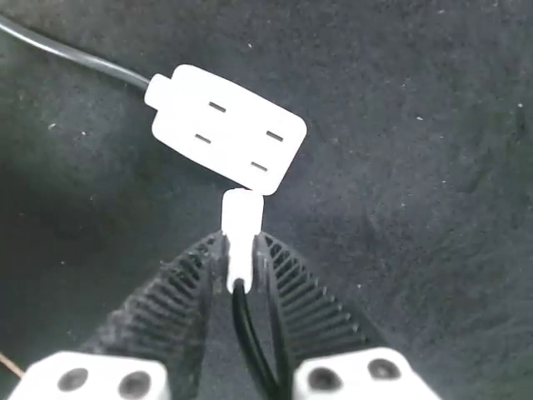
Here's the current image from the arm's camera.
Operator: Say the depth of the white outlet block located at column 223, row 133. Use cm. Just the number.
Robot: 13.1
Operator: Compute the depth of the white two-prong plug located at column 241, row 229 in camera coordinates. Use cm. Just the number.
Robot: 13.3
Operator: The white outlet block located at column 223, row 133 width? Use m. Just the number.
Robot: 0.030
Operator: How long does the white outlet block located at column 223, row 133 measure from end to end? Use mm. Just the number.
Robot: 58
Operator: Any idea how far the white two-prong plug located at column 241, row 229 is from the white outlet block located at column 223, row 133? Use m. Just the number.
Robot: 0.034
